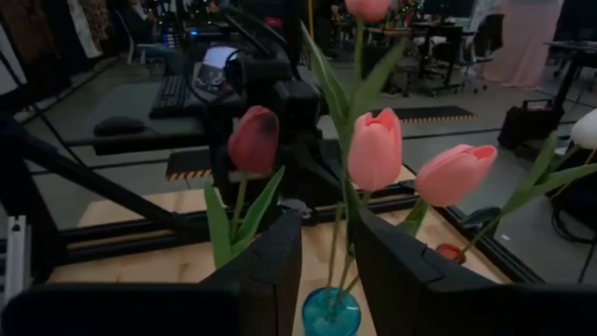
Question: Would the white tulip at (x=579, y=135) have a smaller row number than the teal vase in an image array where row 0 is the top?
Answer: yes

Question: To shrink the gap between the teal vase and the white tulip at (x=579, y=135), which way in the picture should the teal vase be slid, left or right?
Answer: right

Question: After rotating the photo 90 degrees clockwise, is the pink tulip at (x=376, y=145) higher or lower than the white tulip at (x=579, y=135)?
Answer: higher

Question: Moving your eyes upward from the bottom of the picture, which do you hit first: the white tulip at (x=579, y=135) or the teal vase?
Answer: the teal vase

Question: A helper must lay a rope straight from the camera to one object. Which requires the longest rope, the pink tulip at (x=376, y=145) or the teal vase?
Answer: the teal vase

